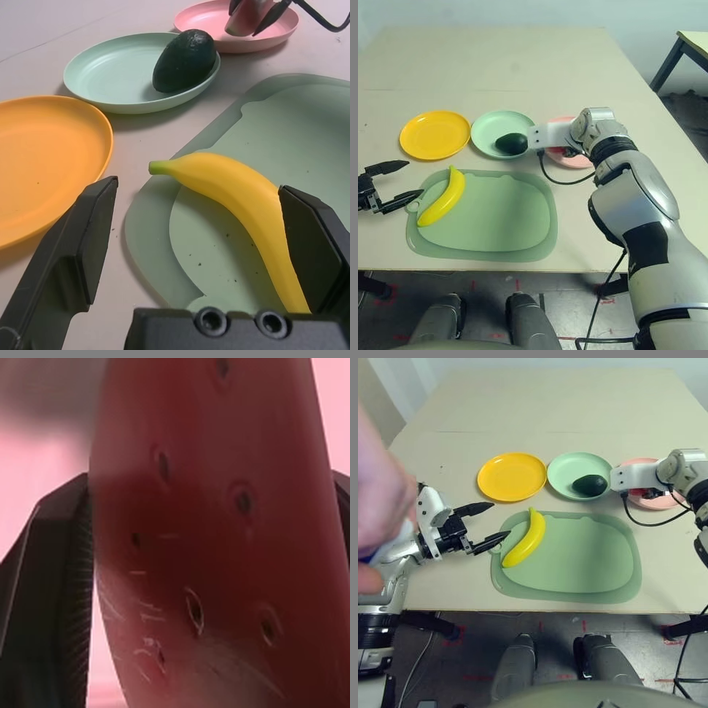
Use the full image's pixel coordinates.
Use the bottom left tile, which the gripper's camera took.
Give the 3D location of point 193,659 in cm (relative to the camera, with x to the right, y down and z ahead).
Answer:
(0.3, 2.2, 11.3)

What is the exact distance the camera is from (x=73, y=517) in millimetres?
105

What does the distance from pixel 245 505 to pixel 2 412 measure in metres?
0.058

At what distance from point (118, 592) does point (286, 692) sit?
0.149 feet

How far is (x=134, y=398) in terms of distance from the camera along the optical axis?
0.331ft

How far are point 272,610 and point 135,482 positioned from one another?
33mm

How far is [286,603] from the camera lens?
87 millimetres

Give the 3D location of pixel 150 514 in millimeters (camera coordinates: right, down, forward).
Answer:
(-4, -3, 107)

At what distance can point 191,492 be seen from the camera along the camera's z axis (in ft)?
0.316

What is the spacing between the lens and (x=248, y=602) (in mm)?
94

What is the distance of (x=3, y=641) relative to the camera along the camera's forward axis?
82mm

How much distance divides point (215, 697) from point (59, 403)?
0.213ft

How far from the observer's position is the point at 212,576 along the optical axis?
9.9 centimetres

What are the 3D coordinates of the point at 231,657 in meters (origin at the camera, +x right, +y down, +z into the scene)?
(0.009, 0.019, 0.102)

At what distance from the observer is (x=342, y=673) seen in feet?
0.273

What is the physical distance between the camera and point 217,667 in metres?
0.107

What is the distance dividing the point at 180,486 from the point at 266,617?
24 mm
